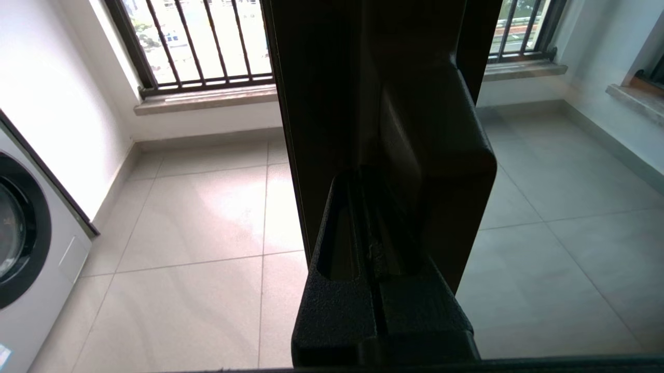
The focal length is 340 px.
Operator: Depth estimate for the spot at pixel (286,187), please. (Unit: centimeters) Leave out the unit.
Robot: 172.5
